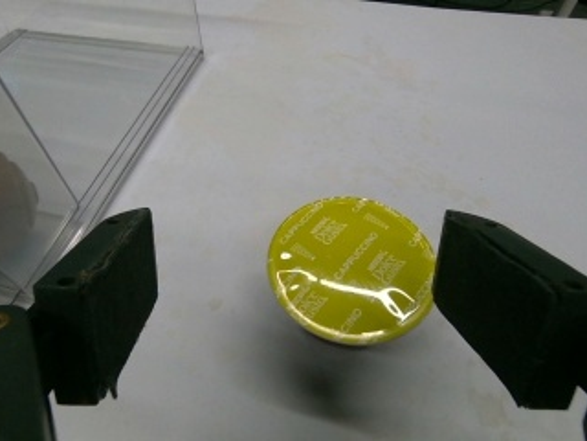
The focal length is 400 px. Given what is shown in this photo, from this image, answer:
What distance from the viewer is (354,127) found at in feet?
0.738

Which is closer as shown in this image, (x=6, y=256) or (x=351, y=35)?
(x=6, y=256)

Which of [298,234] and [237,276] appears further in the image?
[237,276]

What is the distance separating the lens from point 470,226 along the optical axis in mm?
92

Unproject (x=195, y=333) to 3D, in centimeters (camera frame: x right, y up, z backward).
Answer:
(-3.8, -4.3, -15.0)

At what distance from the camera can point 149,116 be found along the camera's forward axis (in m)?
0.222

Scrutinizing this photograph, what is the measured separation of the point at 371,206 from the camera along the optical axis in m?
0.142

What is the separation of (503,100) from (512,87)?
0.051 ft

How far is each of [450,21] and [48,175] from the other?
28.6cm

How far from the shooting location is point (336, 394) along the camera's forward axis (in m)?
0.140

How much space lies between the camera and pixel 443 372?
0.147m

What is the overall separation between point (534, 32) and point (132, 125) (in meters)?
0.280

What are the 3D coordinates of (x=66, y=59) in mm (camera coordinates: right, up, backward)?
(-153, 108, -255)

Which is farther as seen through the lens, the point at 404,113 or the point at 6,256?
the point at 404,113

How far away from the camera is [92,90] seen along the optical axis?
0.775ft

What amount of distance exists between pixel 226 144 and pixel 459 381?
0.153m

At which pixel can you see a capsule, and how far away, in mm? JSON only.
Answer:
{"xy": [351, 269], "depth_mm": 129}

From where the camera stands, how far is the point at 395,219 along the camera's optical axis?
0.457 feet
